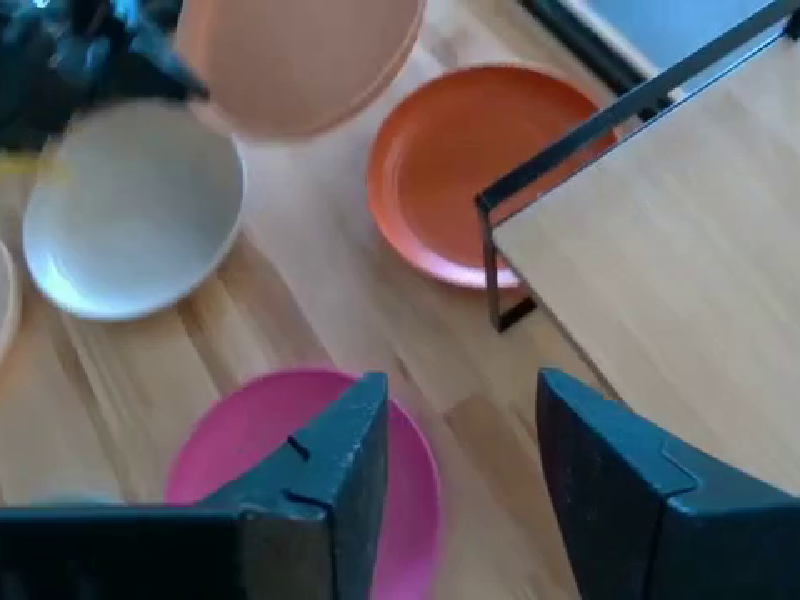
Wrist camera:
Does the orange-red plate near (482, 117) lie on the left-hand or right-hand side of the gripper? right
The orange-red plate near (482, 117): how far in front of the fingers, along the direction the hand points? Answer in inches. 15.4 in
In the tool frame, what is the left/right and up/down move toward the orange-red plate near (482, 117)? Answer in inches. right 1.8 in and up 1.6 in
